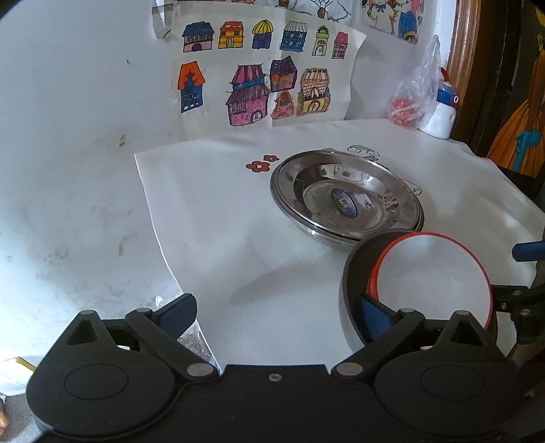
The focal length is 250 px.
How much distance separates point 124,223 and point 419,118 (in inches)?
27.57

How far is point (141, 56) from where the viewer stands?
9.94 inches

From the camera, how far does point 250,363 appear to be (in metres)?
0.153

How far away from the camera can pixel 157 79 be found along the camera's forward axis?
29.0 cm

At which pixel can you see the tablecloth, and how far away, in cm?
[221,218], 25.2 cm

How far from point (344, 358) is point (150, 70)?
16.06 inches

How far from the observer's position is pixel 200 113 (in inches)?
14.36

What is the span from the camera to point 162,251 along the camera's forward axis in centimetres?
21.8

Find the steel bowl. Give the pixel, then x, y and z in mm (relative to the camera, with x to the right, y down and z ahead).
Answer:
(351,272), at (45, 22, 147)

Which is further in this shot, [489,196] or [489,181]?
[489,181]

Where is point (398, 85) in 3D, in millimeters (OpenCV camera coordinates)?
(312, -379, 509)

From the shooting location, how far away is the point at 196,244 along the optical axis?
22.4 cm

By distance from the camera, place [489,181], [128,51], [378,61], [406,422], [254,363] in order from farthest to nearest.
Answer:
[378,61] → [489,181] → [128,51] → [254,363] → [406,422]

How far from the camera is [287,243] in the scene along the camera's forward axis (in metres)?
0.231

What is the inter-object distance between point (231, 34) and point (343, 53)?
0.806 feet

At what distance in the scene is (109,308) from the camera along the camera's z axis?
51.4cm

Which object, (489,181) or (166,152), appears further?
(489,181)

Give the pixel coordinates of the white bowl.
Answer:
(433, 276)

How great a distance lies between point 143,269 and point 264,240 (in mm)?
393

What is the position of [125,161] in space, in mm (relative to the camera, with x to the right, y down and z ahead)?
(-239, -118, 344)
